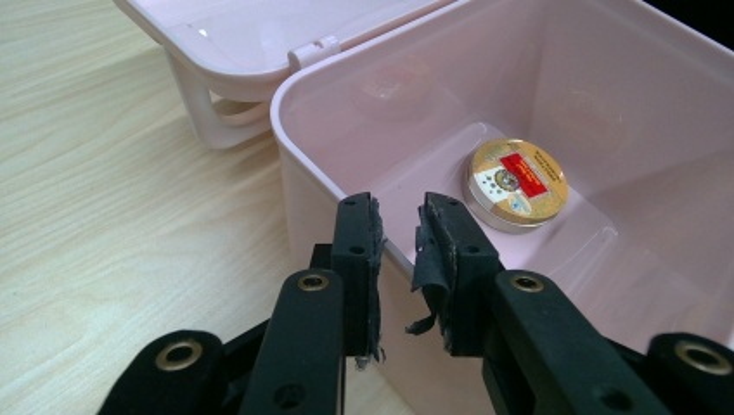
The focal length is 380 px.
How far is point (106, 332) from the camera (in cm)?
19.9
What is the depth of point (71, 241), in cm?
22.1
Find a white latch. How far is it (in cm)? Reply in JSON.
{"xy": [324, 47], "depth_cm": 14.6}
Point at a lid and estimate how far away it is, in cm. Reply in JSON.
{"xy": [236, 37], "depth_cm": 19.7}
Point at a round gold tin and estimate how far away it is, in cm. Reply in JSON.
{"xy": [516, 189], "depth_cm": 25.5}
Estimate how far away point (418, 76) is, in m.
0.201
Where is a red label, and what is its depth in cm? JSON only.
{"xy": [513, 161], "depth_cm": 26.8}
